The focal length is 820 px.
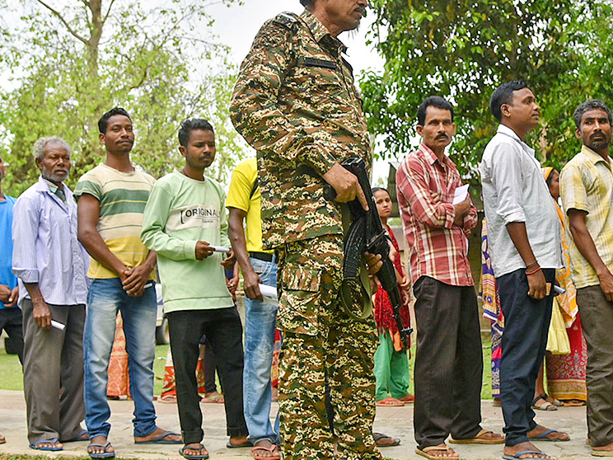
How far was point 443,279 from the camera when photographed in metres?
4.92

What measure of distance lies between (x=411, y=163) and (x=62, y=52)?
19.1m

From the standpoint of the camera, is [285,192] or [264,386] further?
[264,386]

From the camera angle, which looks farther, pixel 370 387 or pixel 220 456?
pixel 220 456

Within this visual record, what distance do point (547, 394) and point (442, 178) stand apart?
2.97 m

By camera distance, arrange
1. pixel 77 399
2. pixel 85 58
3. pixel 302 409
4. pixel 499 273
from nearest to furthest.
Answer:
1. pixel 302 409
2. pixel 499 273
3. pixel 77 399
4. pixel 85 58

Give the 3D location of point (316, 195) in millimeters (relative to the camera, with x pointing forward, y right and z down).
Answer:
(3567, 46, -150)

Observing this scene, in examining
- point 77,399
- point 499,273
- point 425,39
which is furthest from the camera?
point 425,39

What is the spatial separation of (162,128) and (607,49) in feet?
40.6

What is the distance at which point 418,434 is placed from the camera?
4.89 meters

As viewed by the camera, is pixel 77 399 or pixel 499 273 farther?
pixel 77 399

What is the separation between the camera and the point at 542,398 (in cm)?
688

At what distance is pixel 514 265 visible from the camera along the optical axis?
472 cm

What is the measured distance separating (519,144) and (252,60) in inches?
78.6

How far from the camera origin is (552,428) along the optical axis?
5624 mm

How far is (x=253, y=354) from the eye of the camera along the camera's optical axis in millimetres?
5270

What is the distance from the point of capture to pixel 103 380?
549 cm

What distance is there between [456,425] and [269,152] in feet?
8.45

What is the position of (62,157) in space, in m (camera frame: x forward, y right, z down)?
(6.03, -1.77, -0.53)

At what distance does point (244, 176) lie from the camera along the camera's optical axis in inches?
210

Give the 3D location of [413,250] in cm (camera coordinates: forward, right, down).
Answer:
(513, 67, 13)

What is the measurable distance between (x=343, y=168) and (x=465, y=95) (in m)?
9.69

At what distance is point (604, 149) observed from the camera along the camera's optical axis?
508cm
